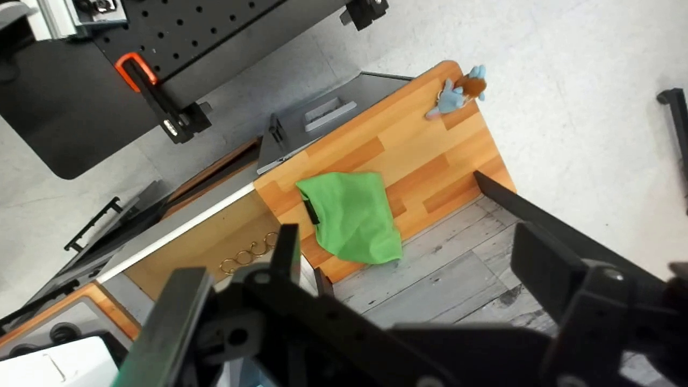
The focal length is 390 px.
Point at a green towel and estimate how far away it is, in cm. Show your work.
Location: (357, 233)
Edge pixels: (336, 172), (365, 262)
Apparent size = √((365 − 336)² + (262 − 172)²) = 95 px
True size ≈ 16.3 cm
Depth = focal length × true size ÷ apparent size = 390 × 16.3 ÷ 95 = 66.9 cm
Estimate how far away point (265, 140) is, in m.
0.908
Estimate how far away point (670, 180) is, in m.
1.376
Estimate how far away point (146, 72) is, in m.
0.440
